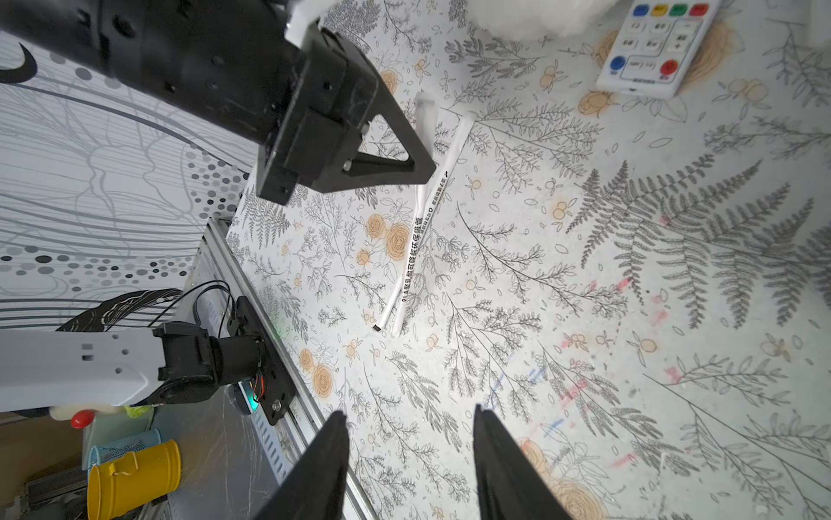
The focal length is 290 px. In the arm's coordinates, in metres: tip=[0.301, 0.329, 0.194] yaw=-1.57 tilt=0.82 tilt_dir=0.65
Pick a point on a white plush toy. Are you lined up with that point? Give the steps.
White plush toy: pixel (512, 18)
Where the gripper would land if lowered vertically: (530, 357)
Offset right in the picture: about 0.015 m, after correcting for the viewing angle (in raw pixels, the point is left of the landing spot)
Offset up in the picture: about 0.233 m
Picture right, in the arm's axes = (cos(yaw), sin(yaw)) = (cos(-1.57), sin(-1.57)) = (0.001, -1.000)
Picture up, in the arm's axes = (-sin(yaw), cos(yaw)) = (1.000, 0.001)
Move = offset right * picture right + offset up * picture up = 0.015 * (0.001, -1.000) + 0.233 * (1.000, 0.001) = (0.233, -0.015) m
Goal = tip + move = (0.301, 0.329) + (0.233, -0.015) = (0.534, 0.314) m
Distance to move = sqrt(0.233^2 + (-0.015)^2) = 0.233 m
Lined up (within 0.02 m)? 0.233 >= 0.02, so no
